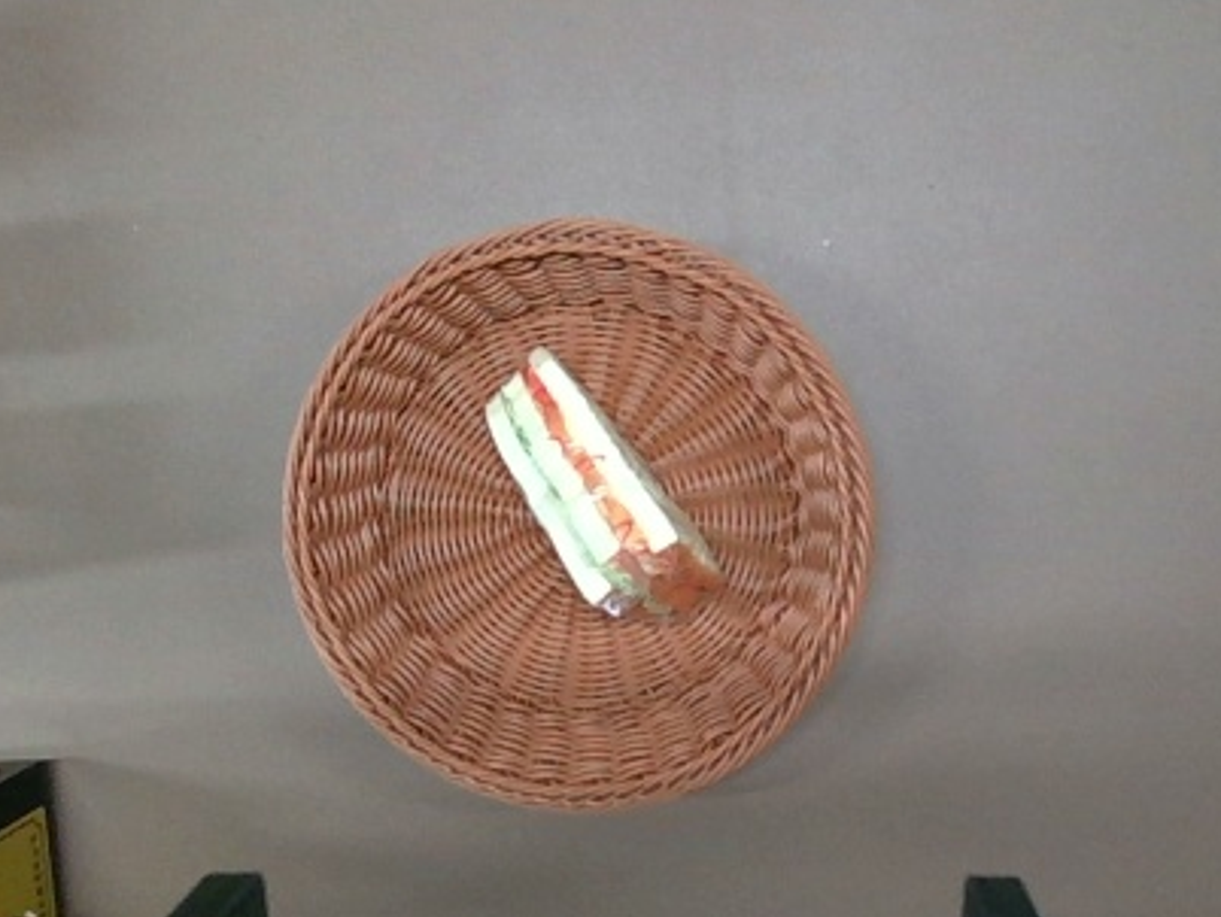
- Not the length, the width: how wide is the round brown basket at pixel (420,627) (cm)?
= 29.2
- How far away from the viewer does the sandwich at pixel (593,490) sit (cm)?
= 52.9
